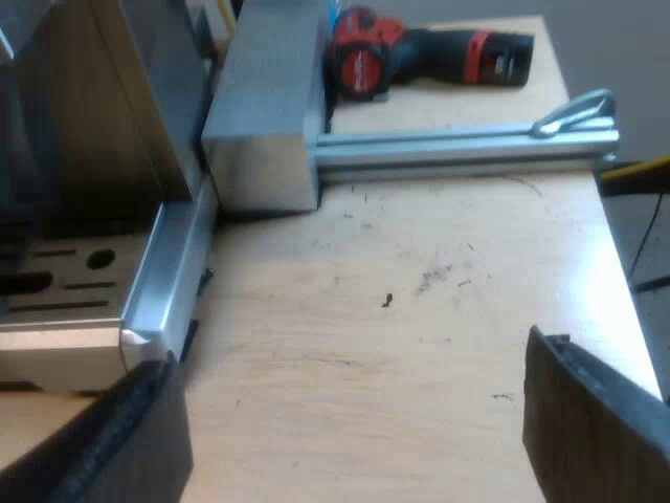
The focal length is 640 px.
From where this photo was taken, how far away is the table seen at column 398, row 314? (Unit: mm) 441 mm
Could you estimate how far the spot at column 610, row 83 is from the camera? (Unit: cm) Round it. 130 cm
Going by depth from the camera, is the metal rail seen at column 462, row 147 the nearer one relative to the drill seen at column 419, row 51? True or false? True
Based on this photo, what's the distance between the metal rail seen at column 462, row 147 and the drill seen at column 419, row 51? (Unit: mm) 167 mm
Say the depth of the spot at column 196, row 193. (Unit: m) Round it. 0.47 m
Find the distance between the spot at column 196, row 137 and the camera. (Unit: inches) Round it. 19 in
